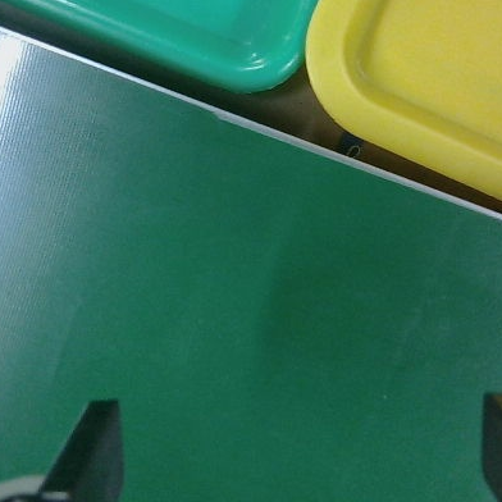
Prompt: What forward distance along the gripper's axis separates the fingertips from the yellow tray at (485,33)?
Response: Estimated 109 millimetres.

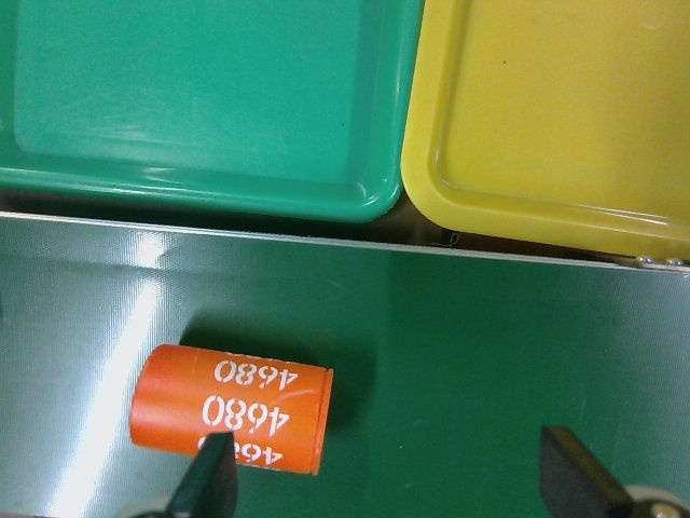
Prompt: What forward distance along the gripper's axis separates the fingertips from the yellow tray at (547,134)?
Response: Estimated 146 millimetres.

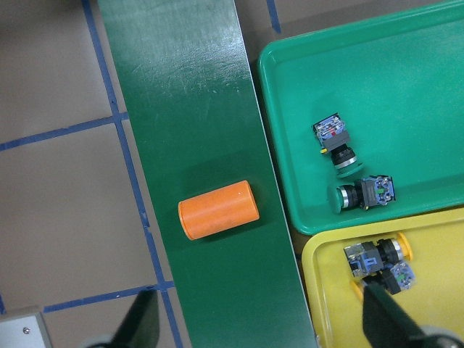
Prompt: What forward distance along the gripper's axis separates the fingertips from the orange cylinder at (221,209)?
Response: Estimated 207 millimetres.

